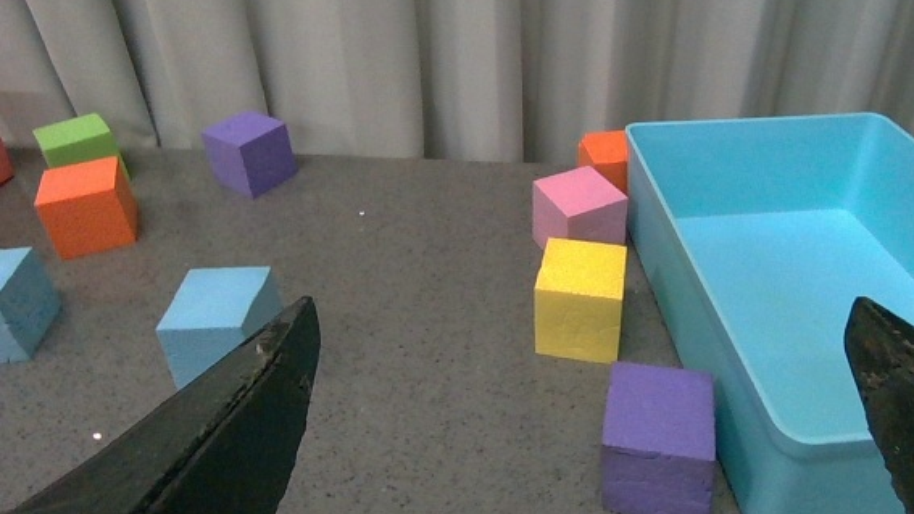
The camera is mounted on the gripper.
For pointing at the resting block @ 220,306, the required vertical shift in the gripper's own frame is down.
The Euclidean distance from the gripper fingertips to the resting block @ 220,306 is 38.2 cm.
